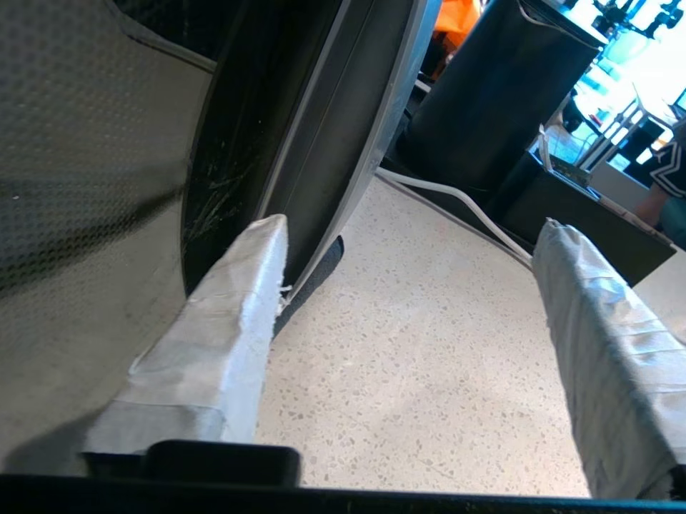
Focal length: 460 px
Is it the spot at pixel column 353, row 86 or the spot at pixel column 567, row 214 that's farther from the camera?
spot at pixel column 567, row 214
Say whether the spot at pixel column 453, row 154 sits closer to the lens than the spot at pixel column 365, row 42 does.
no
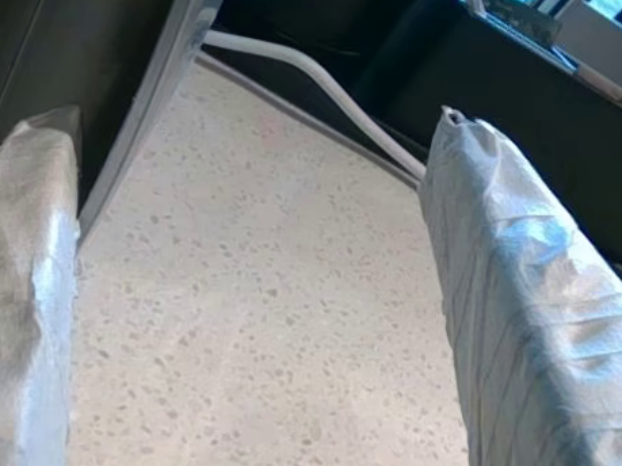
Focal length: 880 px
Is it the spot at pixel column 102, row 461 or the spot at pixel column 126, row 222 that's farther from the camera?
spot at pixel column 126, row 222
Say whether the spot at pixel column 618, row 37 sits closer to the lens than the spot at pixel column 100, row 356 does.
no
